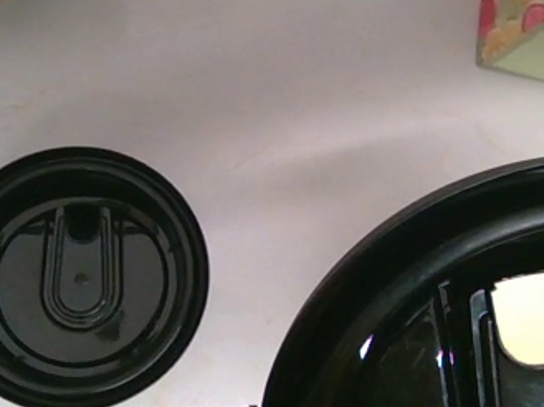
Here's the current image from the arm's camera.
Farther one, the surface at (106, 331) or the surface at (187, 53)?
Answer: The surface at (187, 53)
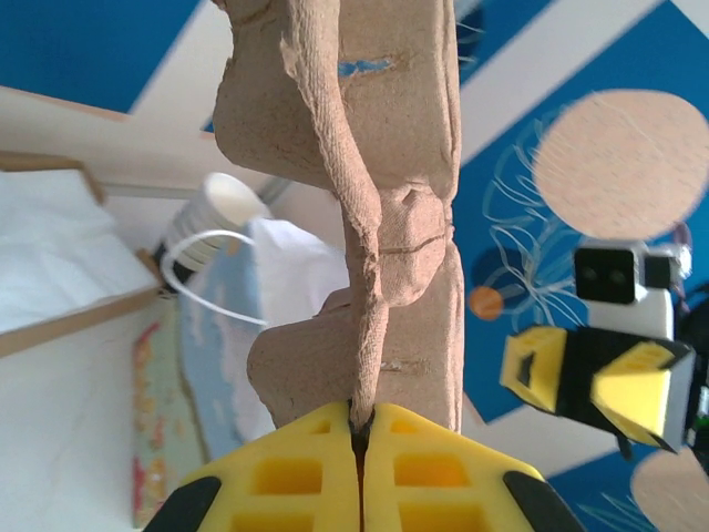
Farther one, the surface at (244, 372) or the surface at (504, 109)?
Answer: The surface at (504, 109)
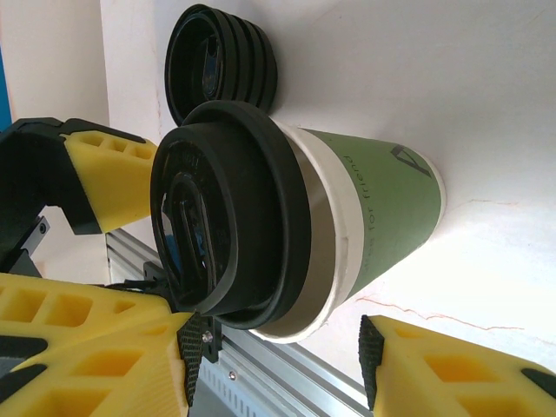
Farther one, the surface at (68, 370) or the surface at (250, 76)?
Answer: The surface at (250, 76)
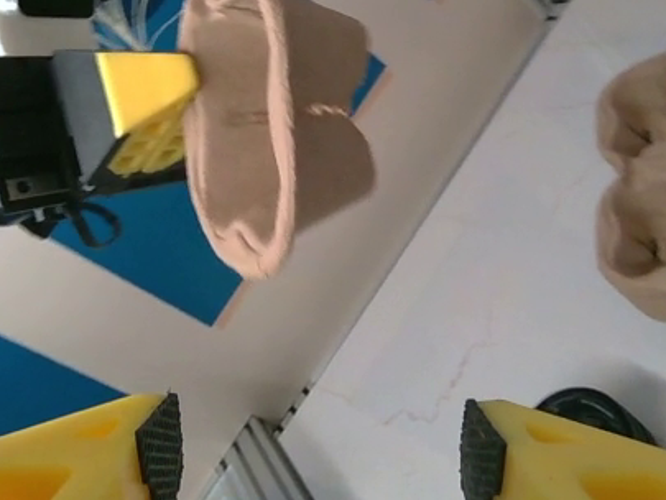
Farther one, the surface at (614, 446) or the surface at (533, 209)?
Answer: The surface at (533, 209)
